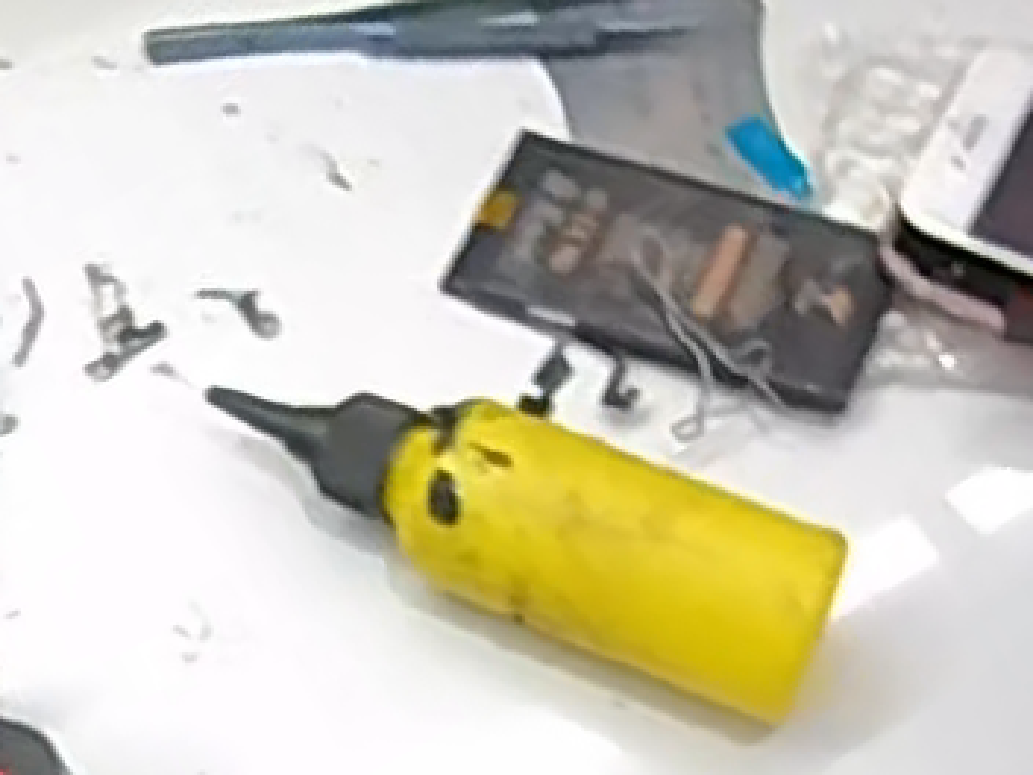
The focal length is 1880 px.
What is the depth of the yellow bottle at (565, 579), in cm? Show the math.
Edge pixels: (207, 396), (821, 640)
True span ≈ 12.2 cm
Span in the image = √((821 - 207)² + (640 - 396)²) = 661 px
Distance from the camera = focal length × true span / span in the image = 1880 × 12.2 / 661 = 34.7 cm
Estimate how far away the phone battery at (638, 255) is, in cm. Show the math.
Edge pixels: (475, 215), (878, 332)
True span ≈ 8.7 cm
Span in the image = √((878 - 475)² + (332 - 215)²) = 420 px
Distance from the camera = focal length × true span / span in the image = 1880 × 8.7 / 420 = 38.9 cm
